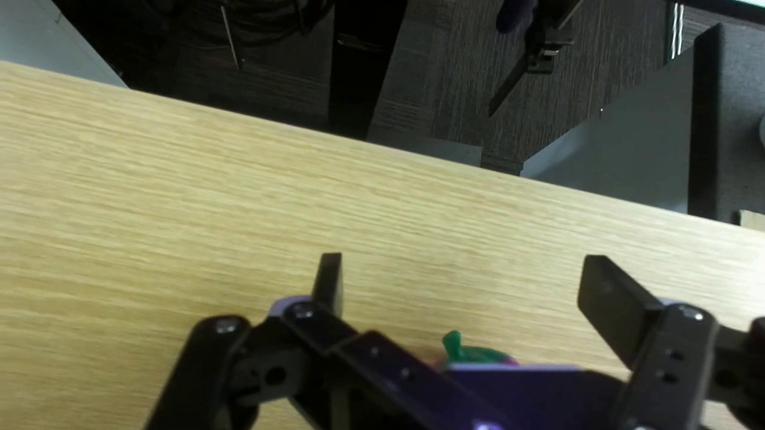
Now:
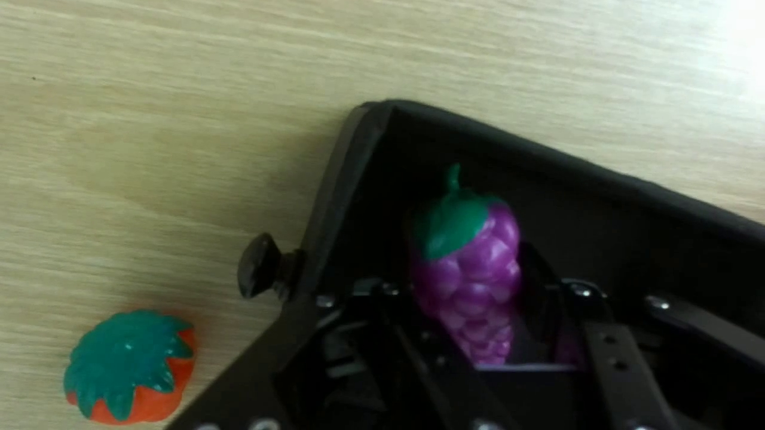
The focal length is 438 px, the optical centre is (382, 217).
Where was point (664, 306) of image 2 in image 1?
on the gripper
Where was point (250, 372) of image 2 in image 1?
on the gripper
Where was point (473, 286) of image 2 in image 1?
out of view
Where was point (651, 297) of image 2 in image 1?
on the gripper
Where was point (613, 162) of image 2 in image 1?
out of view
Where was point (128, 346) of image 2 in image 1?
out of view
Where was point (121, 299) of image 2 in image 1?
out of view
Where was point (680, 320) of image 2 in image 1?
on the gripper
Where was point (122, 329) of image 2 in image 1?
out of view
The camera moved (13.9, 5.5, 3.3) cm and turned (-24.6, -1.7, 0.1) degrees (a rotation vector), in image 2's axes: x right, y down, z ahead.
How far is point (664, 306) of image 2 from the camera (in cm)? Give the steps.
Same point in image 1: it moves with the camera, so can't triangulate
Depth ~ 11.6 cm
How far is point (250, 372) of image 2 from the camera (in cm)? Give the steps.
Same point in image 1: it moves with the camera, so can't triangulate
Depth ~ 9.2 cm
